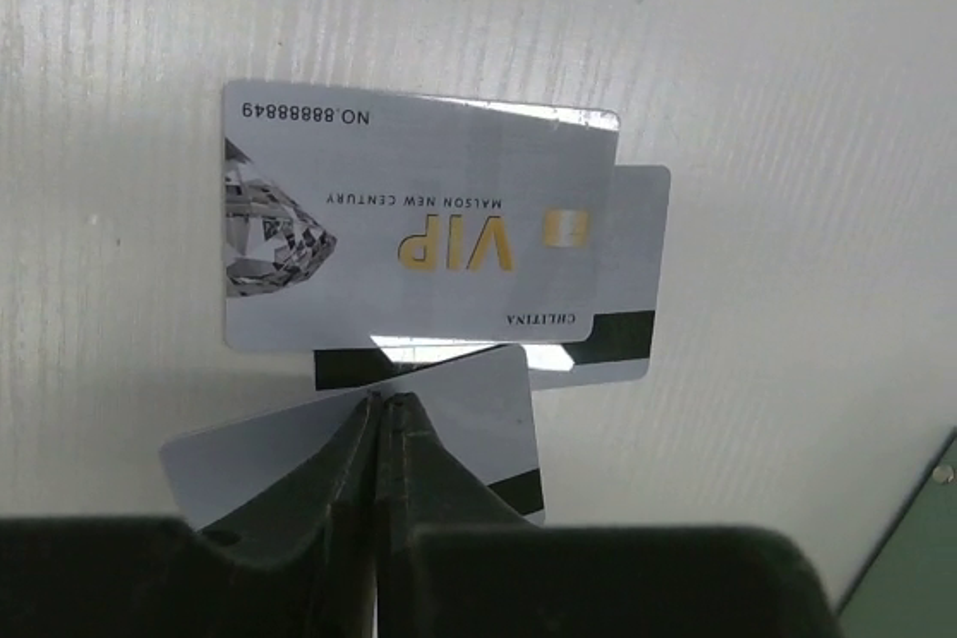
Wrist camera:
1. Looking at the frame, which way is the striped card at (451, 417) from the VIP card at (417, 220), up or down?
down
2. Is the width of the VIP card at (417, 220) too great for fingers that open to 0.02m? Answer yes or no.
yes
